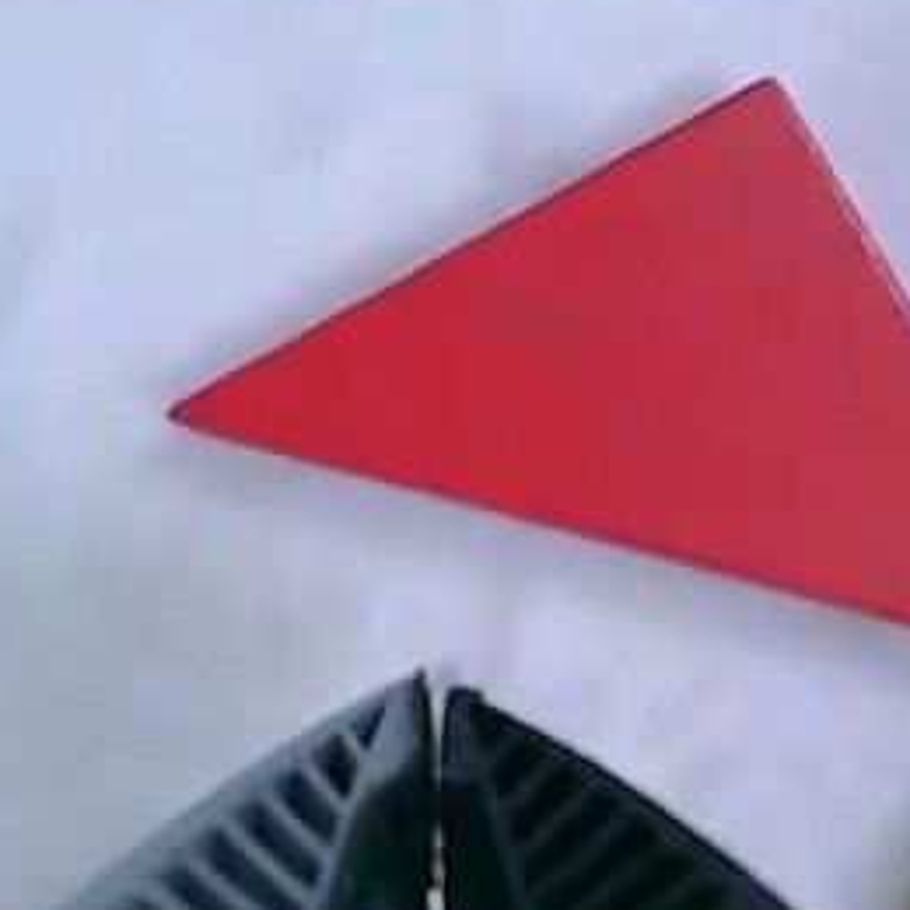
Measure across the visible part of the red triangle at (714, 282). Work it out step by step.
Physical size ≈ 4.8 cm
Edges: (641, 551), (770, 82)
Size in the image = √((770 - 641)² + (551 - 82)²) = 486 px
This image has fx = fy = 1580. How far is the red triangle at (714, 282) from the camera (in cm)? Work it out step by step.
Depth = focal length · physical size / size in the image = 1580 · 4.8 / 486 = 15.6 cm
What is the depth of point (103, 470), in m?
0.159
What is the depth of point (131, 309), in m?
0.161
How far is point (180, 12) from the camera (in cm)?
16.4
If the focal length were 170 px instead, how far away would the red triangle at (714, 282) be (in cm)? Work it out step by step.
Depth = focal length · physical size / size in the image = 170 · 4.8 / 486 = 1.7 cm
